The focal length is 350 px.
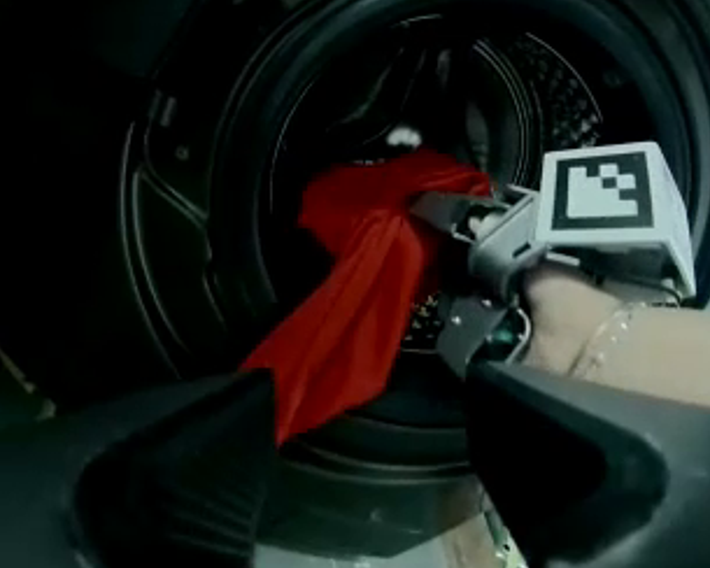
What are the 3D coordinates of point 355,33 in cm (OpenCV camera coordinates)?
(-0.1, -14.5, 17.1)

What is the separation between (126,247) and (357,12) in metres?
0.223

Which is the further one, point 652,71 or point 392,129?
point 392,129

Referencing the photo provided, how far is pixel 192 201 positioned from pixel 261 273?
0.071m

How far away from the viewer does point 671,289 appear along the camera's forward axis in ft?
0.523

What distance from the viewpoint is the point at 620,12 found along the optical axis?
15.1cm

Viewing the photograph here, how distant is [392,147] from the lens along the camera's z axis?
639mm

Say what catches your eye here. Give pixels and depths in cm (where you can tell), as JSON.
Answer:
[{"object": "dark rubber door seal", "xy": [250, 154], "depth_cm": 21.0}, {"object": "red garment", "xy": [364, 306]}]

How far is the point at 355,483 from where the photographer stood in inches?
13.94

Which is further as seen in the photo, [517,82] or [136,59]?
[517,82]

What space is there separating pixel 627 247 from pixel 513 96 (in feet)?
1.842

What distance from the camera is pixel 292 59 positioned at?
0.179 meters

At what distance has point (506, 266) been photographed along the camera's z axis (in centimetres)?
18.3

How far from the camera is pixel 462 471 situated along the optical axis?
35.0cm

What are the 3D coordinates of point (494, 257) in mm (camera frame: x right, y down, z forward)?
(78, -13, 189)

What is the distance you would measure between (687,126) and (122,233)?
0.434 metres

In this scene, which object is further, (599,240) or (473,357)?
(473,357)

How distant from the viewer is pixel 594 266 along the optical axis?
0.168 metres
